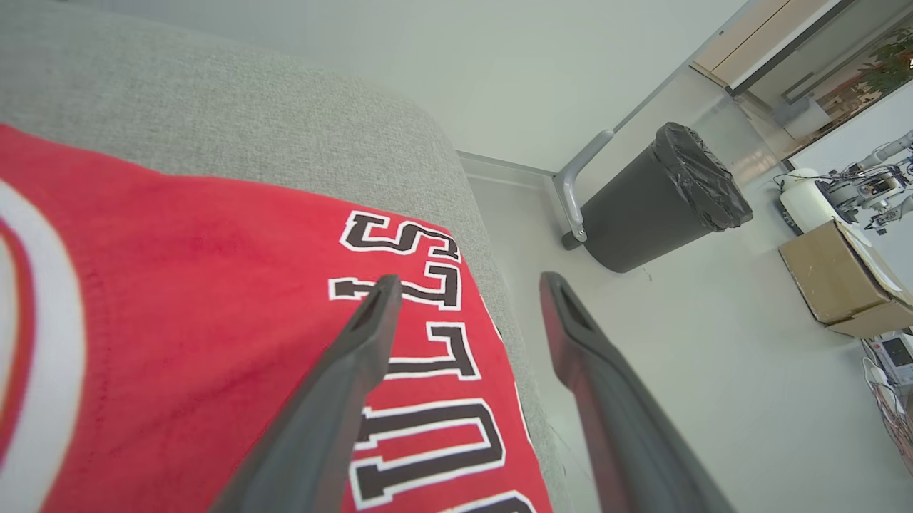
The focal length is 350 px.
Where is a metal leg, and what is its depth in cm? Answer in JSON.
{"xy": [570, 201], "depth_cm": 93.4}
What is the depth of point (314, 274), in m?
0.129
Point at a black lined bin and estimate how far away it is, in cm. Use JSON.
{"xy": [663, 199], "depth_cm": 77.0}
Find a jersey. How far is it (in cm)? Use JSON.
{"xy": [214, 321], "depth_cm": 10.1}
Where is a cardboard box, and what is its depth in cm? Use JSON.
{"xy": [841, 284], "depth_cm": 147.7}
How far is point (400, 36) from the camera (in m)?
0.523
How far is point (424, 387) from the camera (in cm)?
12.9
